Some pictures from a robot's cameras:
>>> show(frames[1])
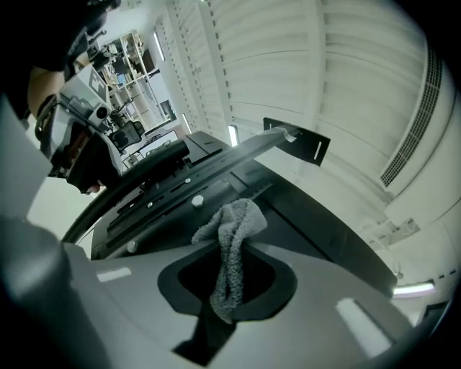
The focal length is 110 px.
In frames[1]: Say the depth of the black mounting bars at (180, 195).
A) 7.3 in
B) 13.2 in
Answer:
A) 7.3 in
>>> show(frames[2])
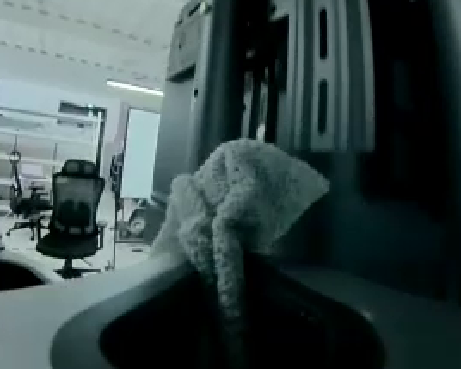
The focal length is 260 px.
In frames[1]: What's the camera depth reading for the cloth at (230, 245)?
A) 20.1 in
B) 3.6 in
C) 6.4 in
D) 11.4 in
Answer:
B) 3.6 in
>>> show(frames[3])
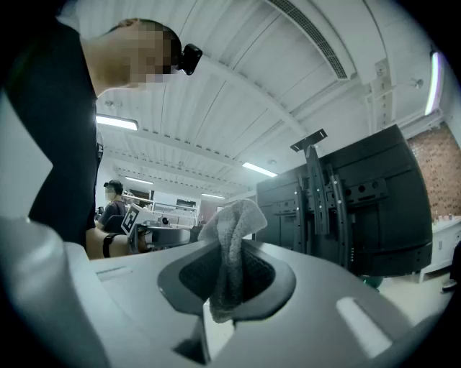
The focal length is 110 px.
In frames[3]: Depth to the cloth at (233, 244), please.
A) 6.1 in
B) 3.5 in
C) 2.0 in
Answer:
B) 3.5 in
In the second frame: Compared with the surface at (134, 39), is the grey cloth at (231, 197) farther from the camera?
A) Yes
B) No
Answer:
B) No
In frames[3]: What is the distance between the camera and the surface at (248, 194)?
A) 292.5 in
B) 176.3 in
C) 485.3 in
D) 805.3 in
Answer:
B) 176.3 in
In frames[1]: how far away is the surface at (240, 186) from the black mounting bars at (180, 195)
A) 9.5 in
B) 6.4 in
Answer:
B) 6.4 in
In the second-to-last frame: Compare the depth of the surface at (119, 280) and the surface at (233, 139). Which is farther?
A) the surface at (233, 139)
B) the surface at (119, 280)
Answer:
A) the surface at (233, 139)
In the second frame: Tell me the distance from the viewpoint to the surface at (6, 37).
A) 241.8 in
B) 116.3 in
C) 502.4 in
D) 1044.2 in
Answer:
B) 116.3 in
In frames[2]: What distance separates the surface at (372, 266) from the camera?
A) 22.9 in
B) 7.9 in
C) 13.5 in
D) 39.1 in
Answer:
B) 7.9 in
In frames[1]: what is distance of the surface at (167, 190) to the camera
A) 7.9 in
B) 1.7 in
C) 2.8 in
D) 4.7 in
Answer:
A) 7.9 in
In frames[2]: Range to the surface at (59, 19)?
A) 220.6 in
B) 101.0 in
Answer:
B) 101.0 in
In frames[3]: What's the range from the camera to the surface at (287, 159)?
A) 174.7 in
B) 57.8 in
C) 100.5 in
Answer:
C) 100.5 in
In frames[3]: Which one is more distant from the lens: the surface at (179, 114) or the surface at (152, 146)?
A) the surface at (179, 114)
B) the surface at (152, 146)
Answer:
B) the surface at (152, 146)
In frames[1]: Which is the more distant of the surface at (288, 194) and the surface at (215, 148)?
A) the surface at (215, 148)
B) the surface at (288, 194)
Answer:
A) the surface at (215, 148)
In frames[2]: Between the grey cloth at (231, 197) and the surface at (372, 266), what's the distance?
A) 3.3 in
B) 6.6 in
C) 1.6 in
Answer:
B) 6.6 in
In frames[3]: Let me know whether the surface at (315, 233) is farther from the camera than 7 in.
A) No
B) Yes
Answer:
B) Yes
